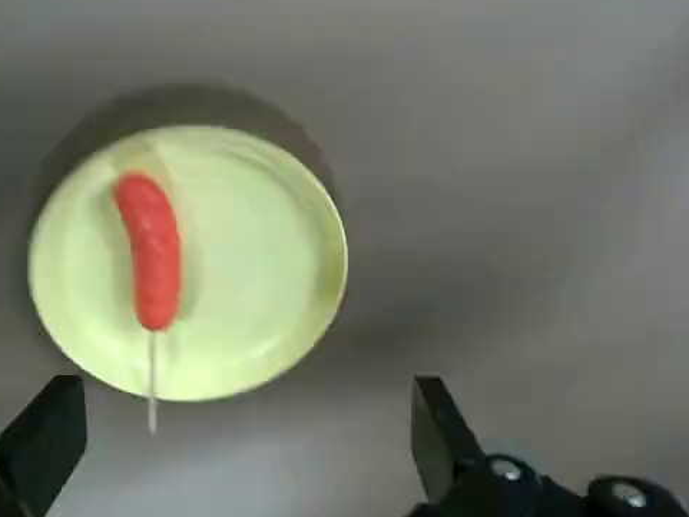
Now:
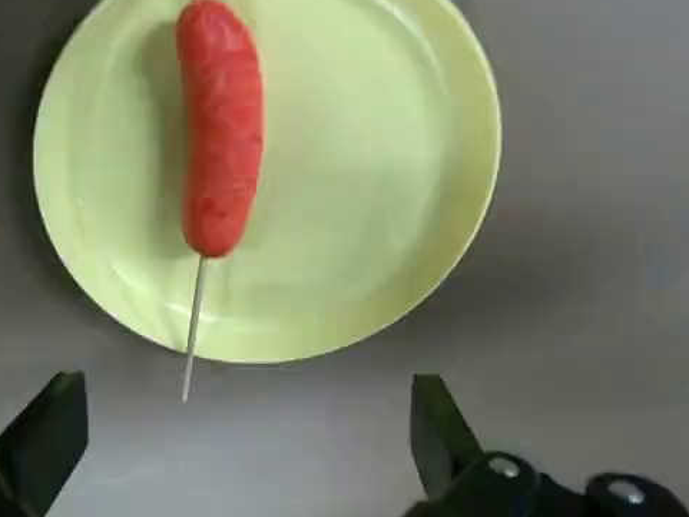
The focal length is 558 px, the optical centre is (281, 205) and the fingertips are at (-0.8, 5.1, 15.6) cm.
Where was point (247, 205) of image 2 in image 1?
[174, 297]
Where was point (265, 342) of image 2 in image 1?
[207, 385]
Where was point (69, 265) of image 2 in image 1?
[58, 341]
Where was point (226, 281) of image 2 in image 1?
[173, 343]
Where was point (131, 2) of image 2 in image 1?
[87, 175]
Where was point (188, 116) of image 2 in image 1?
[129, 244]
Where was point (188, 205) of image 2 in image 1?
[136, 298]
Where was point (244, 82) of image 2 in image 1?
[162, 222]
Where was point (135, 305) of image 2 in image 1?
[109, 366]
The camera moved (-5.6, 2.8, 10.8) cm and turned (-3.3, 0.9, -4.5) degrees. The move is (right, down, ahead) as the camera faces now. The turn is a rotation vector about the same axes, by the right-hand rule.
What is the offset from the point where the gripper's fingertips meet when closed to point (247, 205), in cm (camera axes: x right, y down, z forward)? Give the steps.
Same point in image 1: (174, 297)
Lens distortion: small
Without the rotation = (174, 297) rotated by (3.3, -0.9, 4.5) degrees = (160, 256)
Shift in x = 160 − 247 = -87 px
Pixels from centre = 160 − 281 = -121 px
Depth = (focal length × move right − pixels from centre × move ahead) ÷ shift = (558 × (-5.6) − (-121) × 10.8) ÷ (-87) = (-3124.8 − (-1306.8)) ÷ (-87) = -1818 ÷ (-87) = 20.9 cm
Right of the camera = (x − centre x) × depth ÷ focal length = (247 − 281) × 20.9 ÷ 558 = -1.3 cm
Down from the camera = (y − centre y) × depth ÷ focal length = (205 − 205) × 20.9 ÷ 558 = 0.0 cm
Offset = (right, down, depth) − fingertips = (-1.3, 0.0, 20.9) − (-0.8, 5.1, 15.6) = (-0.5, -5.1, 5.3) cm
Between the fingers? no
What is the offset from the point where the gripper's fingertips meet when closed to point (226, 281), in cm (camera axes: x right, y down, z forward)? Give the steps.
Same point in image 1: (173, 343)
Lens distortion: small
Without the rotation = (173, 343) rotated by (3.3, -0.9, 4.5) degrees = (156, 301)
Shift in x = 156 − 226 = -70 px
Pixels from centre = 156 − 281 = -125 px
Depth = (focal length × move right − pixels from centre × move ahead) ÷ shift = (558 × (-5.6) − (-125) × 10.8) ÷ (-70) = (-3124.8 − (-1350)) ÷ (-70) = -1774.8 ÷ (-70) = 25.4 cm
Right of the camera = (x − centre x) × depth ÷ focal length = (226 − 281) × 25.4 ÷ 558 = -2.5 cm
Down from the camera = (y − centre y) × depth ÷ focal length = (281 − 205) × 25.4 ÷ 558 = 3.5 cm
Offset = (right, down, depth) − fingertips = (-2.5, 3.5, 25.4) − (-0.8, 5.1, 15.6) = (-1.7, -1.6, 9.8) cm
Between the fingers? no
